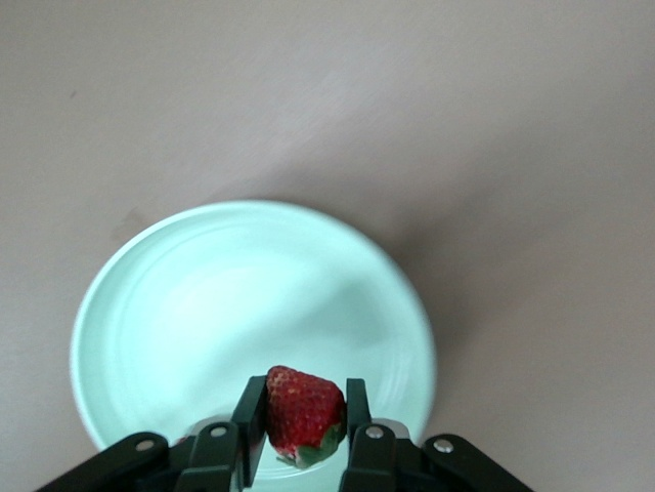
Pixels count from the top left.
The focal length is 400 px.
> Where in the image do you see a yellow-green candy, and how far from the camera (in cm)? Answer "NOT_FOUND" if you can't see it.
NOT_FOUND
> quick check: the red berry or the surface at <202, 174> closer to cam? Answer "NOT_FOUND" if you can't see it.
the red berry
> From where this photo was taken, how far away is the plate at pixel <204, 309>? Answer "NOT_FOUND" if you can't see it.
~23.0 centimetres
